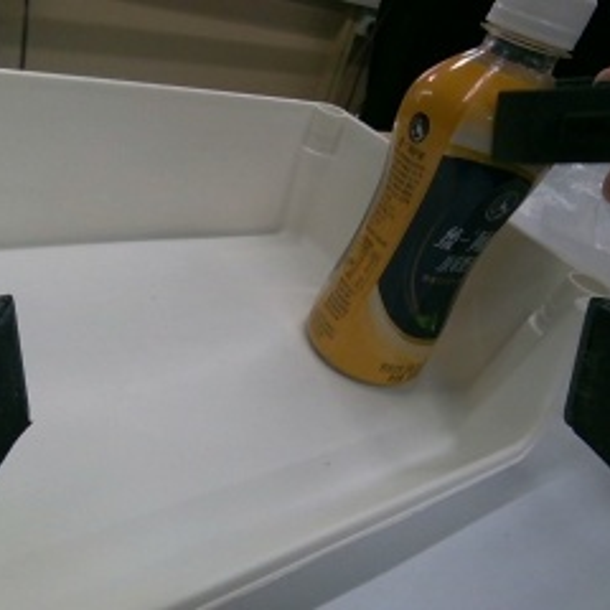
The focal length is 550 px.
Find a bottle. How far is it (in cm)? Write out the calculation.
Position in the image: (451, 194)
Edge pixels: (391, 153), (514, 207)
Size in the image = sqrt((514 - 391)^2 + (207 - 153)^2) = 134 px
Real size ≈ 5.1 cm
Depth = focal length * real size / size in the image = 550 * 5.1 / 134 = 20.9 cm
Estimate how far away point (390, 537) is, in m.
0.197
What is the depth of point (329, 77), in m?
1.894
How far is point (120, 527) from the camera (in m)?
0.176
